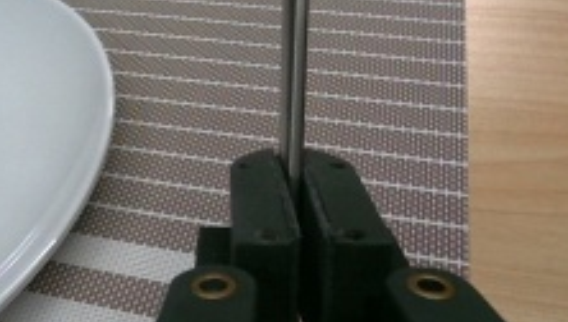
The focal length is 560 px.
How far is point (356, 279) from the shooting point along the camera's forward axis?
7.8cm

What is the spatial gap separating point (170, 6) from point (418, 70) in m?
0.115

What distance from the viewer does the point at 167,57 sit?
0.231 meters

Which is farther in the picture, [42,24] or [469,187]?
[42,24]

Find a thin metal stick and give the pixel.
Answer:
[292, 14]

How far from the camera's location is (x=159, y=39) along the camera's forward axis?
0.239 meters

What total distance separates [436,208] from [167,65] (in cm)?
12.1

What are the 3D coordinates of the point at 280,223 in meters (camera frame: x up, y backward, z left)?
(-0.009, -0.084, 0.001)

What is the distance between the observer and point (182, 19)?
0.809ft

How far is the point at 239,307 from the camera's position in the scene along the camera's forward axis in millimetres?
67

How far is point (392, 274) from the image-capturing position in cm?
7.7

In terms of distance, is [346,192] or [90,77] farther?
[90,77]

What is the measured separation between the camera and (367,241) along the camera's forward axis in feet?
0.255

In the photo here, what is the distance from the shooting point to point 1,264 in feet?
0.499

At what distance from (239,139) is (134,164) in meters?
0.039

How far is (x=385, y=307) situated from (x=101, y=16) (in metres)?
0.218

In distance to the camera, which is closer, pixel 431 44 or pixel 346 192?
pixel 346 192

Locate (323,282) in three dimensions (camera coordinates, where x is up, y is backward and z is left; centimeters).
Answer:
(-1.7, -8.0, -0.6)
